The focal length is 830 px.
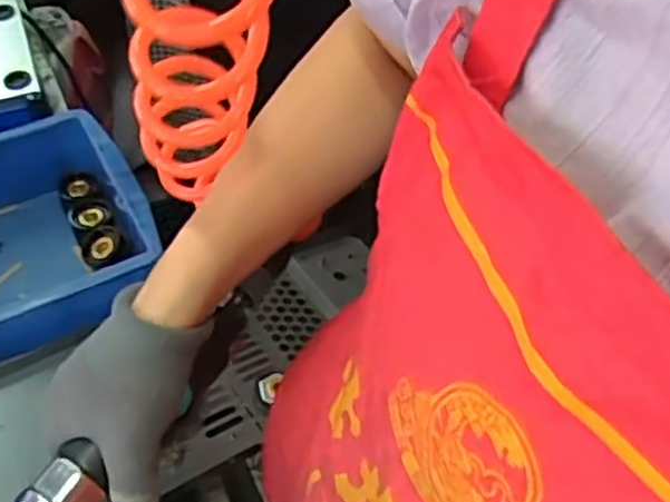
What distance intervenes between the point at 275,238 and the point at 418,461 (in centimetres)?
20.3

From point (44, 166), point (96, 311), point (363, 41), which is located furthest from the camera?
point (44, 166)

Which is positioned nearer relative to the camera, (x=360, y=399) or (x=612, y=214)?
(x=612, y=214)

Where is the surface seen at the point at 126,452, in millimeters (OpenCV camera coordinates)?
(-108, 104, 425)

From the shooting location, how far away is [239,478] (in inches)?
24.48

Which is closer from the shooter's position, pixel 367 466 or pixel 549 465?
pixel 549 465

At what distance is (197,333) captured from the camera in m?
0.437

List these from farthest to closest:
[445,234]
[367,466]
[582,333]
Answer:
[367,466] > [445,234] > [582,333]

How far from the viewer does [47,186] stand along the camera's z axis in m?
0.769

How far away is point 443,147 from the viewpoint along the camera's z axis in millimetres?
292

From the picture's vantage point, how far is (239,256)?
449mm

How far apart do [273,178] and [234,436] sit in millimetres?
223

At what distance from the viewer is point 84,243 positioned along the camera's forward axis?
719 millimetres

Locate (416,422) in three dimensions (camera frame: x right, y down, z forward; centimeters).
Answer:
(2.7, 5.9, 29.0)

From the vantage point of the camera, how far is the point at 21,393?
0.598m

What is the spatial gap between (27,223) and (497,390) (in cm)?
61.5

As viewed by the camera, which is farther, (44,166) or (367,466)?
(44,166)

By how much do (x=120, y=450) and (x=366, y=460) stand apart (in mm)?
157

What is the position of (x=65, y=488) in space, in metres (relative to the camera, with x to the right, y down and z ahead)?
(-0.138, 0.121, 0.417)

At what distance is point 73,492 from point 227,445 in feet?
0.558

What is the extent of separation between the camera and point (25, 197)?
76.9 centimetres

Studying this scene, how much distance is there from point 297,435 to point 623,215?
236mm

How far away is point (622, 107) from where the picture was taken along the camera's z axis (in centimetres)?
24.5
